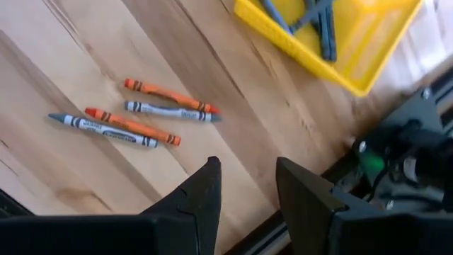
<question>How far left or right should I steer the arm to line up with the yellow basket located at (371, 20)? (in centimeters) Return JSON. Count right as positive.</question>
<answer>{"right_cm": 13.8}</answer>
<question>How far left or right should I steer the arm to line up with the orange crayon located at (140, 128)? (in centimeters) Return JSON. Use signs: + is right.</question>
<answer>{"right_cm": -9.6}</answer>
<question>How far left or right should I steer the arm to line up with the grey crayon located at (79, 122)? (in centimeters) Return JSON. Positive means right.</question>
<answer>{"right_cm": -14.3}</answer>
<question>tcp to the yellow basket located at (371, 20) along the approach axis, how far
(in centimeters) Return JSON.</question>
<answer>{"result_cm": 17.0}</answer>
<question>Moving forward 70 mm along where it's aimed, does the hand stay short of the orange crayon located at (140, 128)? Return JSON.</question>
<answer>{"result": true}</answer>
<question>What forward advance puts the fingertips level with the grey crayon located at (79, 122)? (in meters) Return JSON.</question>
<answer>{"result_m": 0.091}</answer>
